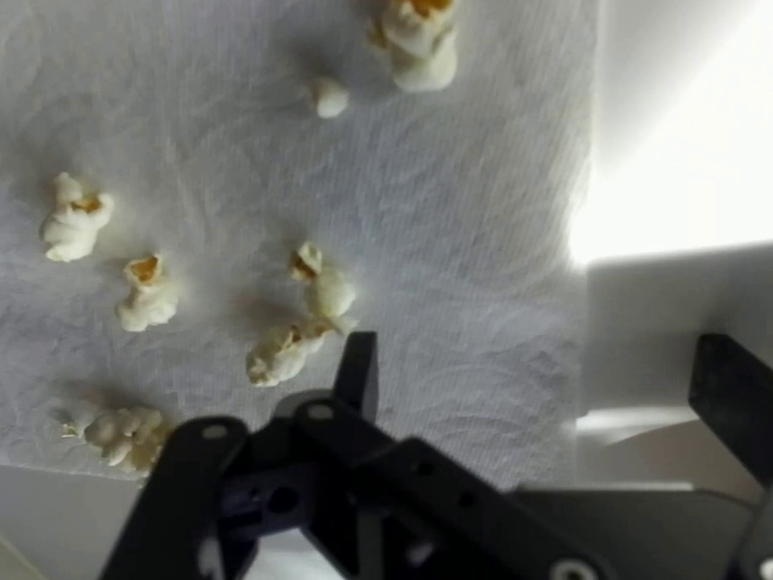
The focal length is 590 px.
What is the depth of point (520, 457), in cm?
19.1
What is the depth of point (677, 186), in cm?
13.6
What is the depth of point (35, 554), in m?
0.305
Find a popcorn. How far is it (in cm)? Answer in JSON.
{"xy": [84, 212], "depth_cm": 17.0}
